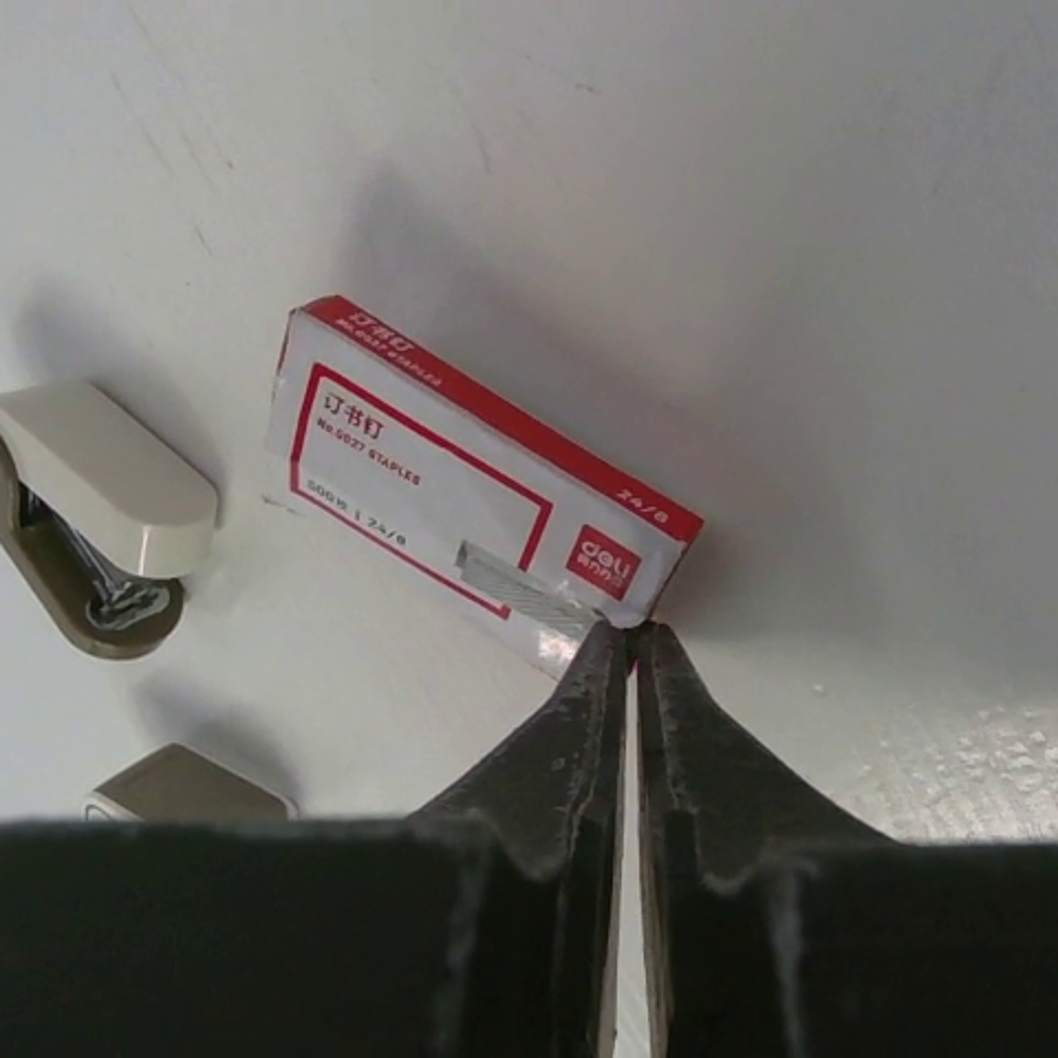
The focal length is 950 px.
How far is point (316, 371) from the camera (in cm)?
14.8
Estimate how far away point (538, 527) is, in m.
0.145
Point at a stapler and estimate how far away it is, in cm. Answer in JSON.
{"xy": [98, 512], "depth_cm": 19.9}
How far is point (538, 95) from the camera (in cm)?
13.3
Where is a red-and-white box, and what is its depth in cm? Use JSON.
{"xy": [450, 474], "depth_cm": 14.8}
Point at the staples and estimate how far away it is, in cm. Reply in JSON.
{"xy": [521, 591], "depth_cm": 15.1}
